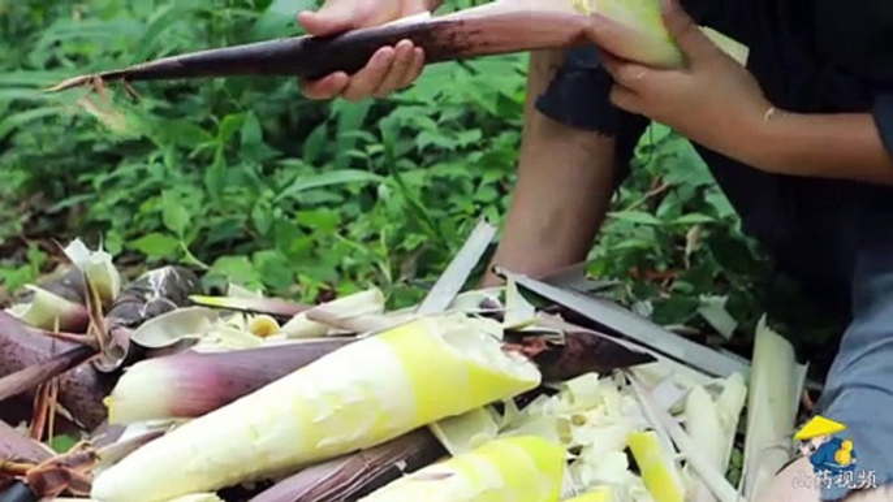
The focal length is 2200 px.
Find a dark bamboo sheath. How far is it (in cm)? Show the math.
Pixel: (366, 43)
Endpoints: (50, 90), (585, 24)
Size in the image = sqrt((585 - 50)^2 + (90 - 24)^2) = 539 px
Physical size: about 42.9 cm
Distance = focal length * physical size / size in the image = 2200 * 42.9 / 539 = 175.1 cm
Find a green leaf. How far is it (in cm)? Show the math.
Pixel: (328, 181)
Endpoints: (276, 197), (383, 178)
Size in the image = sqrt((383 - 276)^2 + (197 - 178)^2) = 109 px
Physical size: about 12.0 cm
Distance = focal length * physical size / size in the image = 2200 * 12.0 / 109 = 242.2 cm
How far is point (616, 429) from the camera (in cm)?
181.8
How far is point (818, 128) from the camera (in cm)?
181.4
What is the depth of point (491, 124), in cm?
262.8
